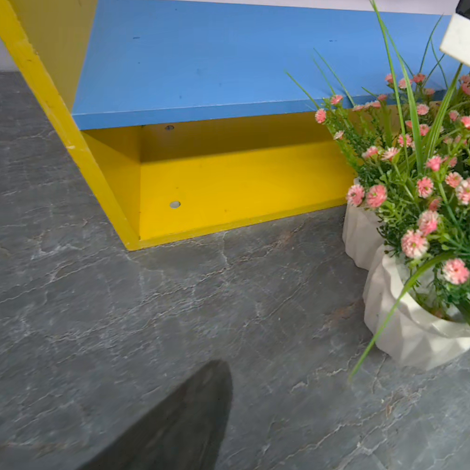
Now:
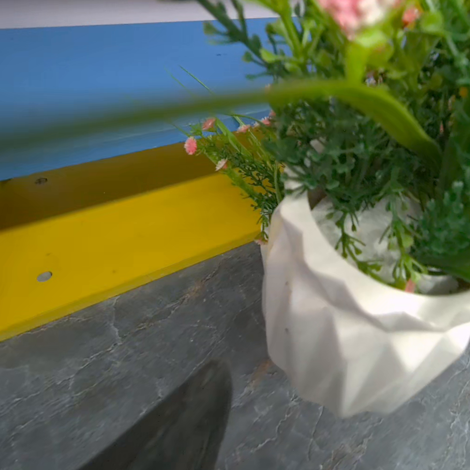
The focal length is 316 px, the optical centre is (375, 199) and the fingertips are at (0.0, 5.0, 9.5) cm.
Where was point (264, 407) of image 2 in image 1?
[339, 343]
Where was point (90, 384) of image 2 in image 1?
[206, 294]
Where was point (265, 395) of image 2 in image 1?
[340, 334]
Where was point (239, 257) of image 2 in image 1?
[321, 219]
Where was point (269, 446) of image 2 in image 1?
[341, 375]
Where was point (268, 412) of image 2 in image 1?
[341, 347]
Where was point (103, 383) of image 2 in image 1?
[216, 296]
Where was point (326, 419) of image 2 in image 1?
[389, 365]
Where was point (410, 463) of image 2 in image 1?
[457, 417]
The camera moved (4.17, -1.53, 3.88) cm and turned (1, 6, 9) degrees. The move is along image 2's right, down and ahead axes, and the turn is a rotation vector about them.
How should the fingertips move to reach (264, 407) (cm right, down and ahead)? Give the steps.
Match in image 1: (339, 343)
Lens distortion: small
With the camera's turn undone = (339, 343) rotated by (-1, -6, -9) degrees = (329, 358)
Parallax in x = 329 − 264 = 65 px
Pixels from centre = 329 − 375 = -46 px
Depth = (focal length × move right − pixels from centre × move ahead) / parallax = (316 × 4.17 − (-46) × 3.88) / 65 = (1317.72 − (-178.48)) / 65 = 1496.2 / 65 = 23.0 cm
Right of the camera ≈ -8.2 cm
Down from the camera ≈ 14.2 cm
From the fingertips = (right, down, depth) − fingertips = (-8.2, 14.2, 23.0) − (0.0, 5.0, 9.5) = (-8.2, 9.2, 13.5) cm
Between the fingers? no
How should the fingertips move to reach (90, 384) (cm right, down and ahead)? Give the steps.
Match in image 1: (206, 294)
Lens distortion: small
With the camera's turn undone = (206, 294) rotated by (-1, -6, -9) degrees = (179, 336)
Parallax in x = 179 − 90 = 89 px
Pixels from centre = 179 − 375 = -196 px
Depth = (focal length × move right − pixels from centre × move ahead) / parallax = (316 × 4.17 − (-196) × 3.88) / 89 = (1317.72 − (-760.48)) / 89 = 2078.2 / 89 = 23.4 cm
Right of the camera ≈ -21.3 cm
Down from the camera ≈ 12.9 cm
From the fingertips = (right, down, depth) − fingertips = (-21.3, 12.9, 23.4) − (0.0, 5.0, 9.5) = (-21.3, 7.9, 13.9) cm
Between the fingers? no
